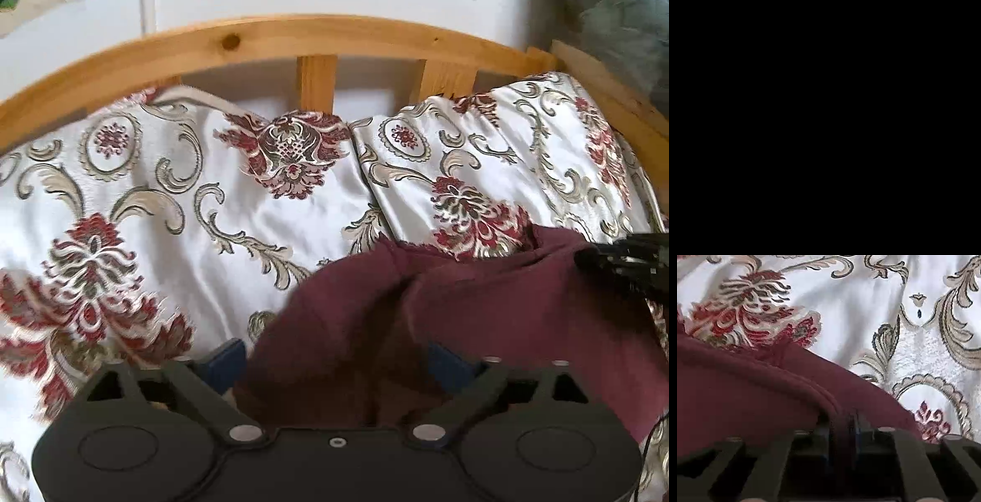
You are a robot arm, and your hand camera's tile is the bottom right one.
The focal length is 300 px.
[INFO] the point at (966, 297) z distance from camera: 22 cm
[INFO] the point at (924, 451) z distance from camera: 8 cm
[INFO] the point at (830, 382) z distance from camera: 17 cm
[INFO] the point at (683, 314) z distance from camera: 25 cm
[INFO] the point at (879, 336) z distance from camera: 21 cm
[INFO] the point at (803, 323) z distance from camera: 22 cm
